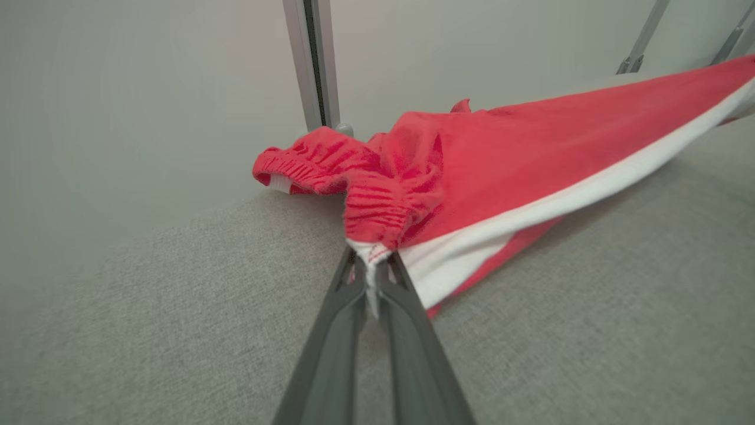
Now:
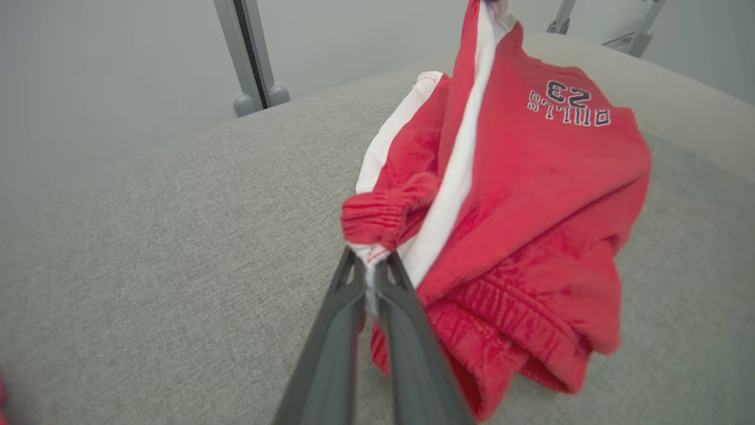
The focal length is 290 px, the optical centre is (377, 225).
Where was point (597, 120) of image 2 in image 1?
out of view
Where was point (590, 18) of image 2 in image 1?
[661, 52]
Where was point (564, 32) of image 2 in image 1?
[636, 69]
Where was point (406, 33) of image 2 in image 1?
[477, 69]
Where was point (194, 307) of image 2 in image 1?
out of view
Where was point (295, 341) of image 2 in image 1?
out of view
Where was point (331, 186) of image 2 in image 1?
[494, 297]
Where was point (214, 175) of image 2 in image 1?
[318, 263]
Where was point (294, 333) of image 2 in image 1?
out of view
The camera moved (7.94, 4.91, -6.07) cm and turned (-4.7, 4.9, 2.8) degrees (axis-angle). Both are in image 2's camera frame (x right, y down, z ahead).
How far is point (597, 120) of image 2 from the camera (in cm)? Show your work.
Match in image 1: out of view, so can't triangulate
Depth ≈ 20.4 cm
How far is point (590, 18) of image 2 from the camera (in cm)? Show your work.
Match in image 1: (661, 52)
Lens distortion: too large to triangulate
Depth ≈ 104.5 cm
